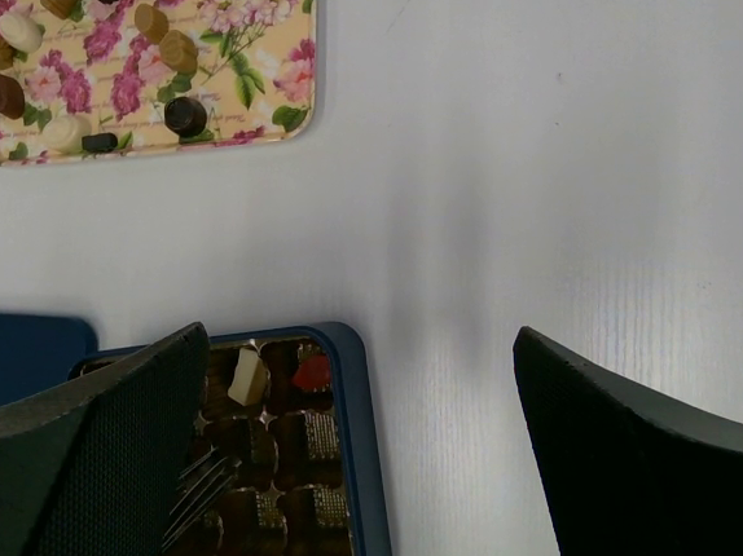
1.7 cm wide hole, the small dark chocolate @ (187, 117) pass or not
No
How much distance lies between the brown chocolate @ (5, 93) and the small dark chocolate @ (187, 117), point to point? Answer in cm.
About 17.0 cm
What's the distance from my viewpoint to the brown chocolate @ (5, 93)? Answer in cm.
About 39.5 cm
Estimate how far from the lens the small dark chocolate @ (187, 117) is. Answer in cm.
About 34.8 cm
